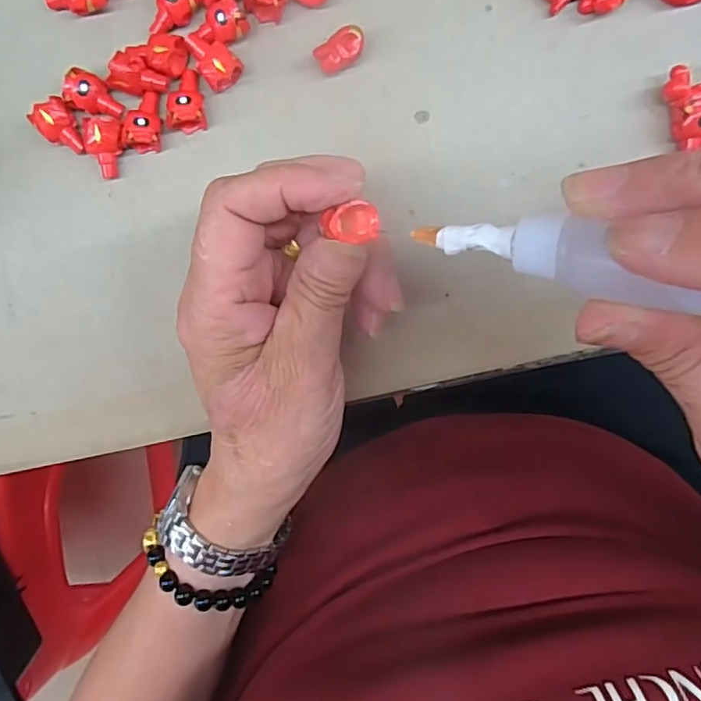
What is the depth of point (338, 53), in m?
0.24
